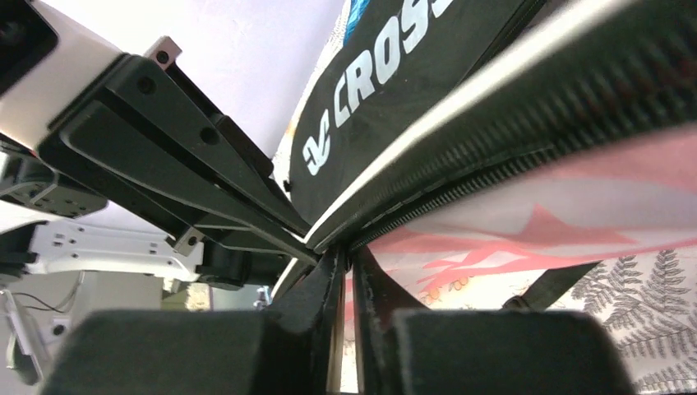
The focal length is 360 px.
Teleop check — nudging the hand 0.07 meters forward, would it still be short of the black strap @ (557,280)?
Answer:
no
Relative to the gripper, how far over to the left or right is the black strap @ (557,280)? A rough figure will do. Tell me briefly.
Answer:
About 0.15 meters right, I think.
